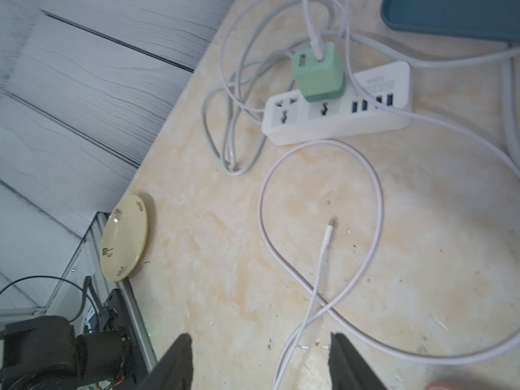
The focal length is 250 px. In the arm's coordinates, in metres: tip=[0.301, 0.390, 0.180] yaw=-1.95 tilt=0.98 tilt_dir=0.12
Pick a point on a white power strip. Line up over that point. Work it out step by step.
White power strip: at (297, 120)
Spot straight below the gripper: (373, 312)
Error right in the picture ≈ -0.046 m
Error up in the picture ≈ 0.181 m
Picture right, in the arm's axes = (cos(yaw), sin(yaw)) = (cos(-1.95), sin(-1.95)) = (-0.370, -0.929)
Picture up, in the arm's axes = (-sin(yaw), cos(yaw)) = (0.929, -0.370)
Move = error right × picture right + error up × picture up = -0.046 × (-0.370, -0.929) + 0.181 × (0.929, -0.370) = (0.185, -0.024) m
Goal = tip + move = (0.301, 0.390) + (0.185, -0.024) = (0.486, 0.366) m
Distance to move = √(0.185² + (-0.024)²) = 0.187 m
Lined up already (within 0.02 m)? 0.187 ≥ 0.02, so no
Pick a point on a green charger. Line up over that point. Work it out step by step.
Green charger: at (317, 76)
Spot straight below the gripper: (373, 312)
Error right in the picture ≈ -0.005 m
Error up in the picture ≈ 0.188 m
Picture right, in the arm's axes = (cos(yaw), sin(yaw)) = (cos(-1.95), sin(-1.95)) = (-0.370, -0.929)
Picture up, in the arm's axes = (-sin(yaw), cos(yaw)) = (0.929, -0.370)
Move = error right × picture right + error up × picture up = -0.005 × (-0.370, -0.929) + 0.188 × (0.929, -0.370) = (0.177, -0.065) m
Goal = tip + move = (0.301, 0.390) + (0.177, -0.065) = (0.478, 0.325) m
Distance to move = √(0.177² + (-0.065)²) = 0.189 m
Lined up already (within 0.02 m)? 0.189 ≥ 0.02, so no
